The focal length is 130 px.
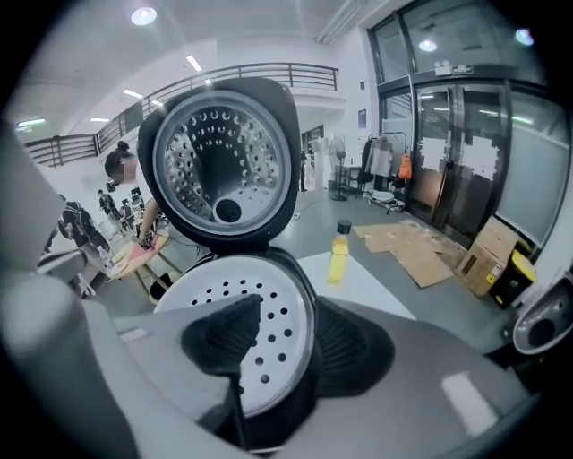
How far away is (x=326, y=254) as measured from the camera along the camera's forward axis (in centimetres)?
53.2

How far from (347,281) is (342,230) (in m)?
0.199

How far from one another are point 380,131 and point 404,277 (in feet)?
10.756

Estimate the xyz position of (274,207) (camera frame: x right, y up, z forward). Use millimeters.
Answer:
(-24, 40, 227)

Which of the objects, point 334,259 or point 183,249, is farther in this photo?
point 183,249

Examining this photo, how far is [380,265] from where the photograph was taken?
1.332m

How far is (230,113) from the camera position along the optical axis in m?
0.136

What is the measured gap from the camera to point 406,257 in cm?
134.9

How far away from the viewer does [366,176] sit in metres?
2.814

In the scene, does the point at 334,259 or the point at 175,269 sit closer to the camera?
the point at 334,259

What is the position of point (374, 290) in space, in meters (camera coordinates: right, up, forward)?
(0.266, -0.184, 0.357)

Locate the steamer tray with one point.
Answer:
[268,314]

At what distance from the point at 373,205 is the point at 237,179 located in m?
3.269

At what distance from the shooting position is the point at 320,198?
3.412 m

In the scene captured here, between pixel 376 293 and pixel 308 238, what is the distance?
1584 millimetres

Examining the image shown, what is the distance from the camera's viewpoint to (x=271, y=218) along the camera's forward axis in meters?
0.235

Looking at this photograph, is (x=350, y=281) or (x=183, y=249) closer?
(x=350, y=281)

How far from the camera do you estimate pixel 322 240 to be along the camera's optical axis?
1862 millimetres
